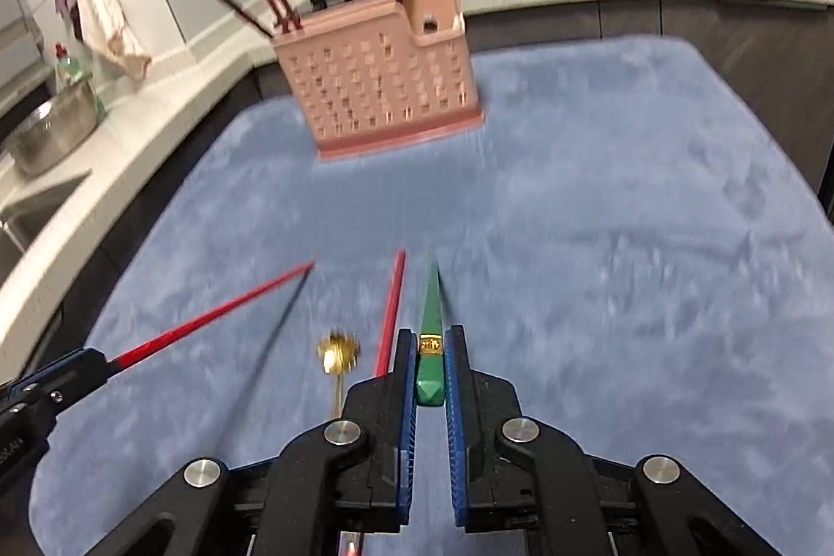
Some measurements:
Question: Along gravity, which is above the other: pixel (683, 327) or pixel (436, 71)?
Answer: pixel (436, 71)

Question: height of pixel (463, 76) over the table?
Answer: 57 mm

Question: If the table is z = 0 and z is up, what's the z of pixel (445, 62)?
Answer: 76 mm

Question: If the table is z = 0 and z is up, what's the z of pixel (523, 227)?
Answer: 0 mm

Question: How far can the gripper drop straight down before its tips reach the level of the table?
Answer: 131 mm

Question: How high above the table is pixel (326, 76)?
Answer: 95 mm

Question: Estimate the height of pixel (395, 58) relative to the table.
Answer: 95 mm

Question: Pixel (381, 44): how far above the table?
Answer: 113 mm

